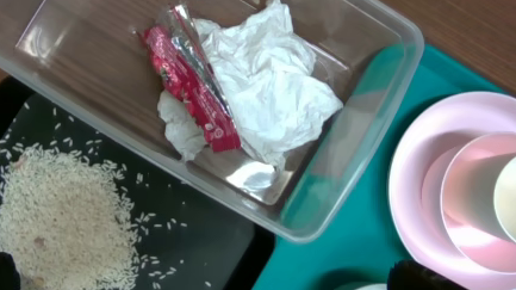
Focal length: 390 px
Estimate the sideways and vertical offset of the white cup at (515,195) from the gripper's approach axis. 23.1 cm right, 9.1 cm down
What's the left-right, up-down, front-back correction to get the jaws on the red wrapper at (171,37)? 2.9 cm left, 0.6 cm up, 25.6 cm forward
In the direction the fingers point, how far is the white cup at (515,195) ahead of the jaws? 16.7 cm
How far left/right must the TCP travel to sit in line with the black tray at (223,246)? 1.7 cm right
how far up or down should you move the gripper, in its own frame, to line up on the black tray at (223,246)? 17.9 cm down
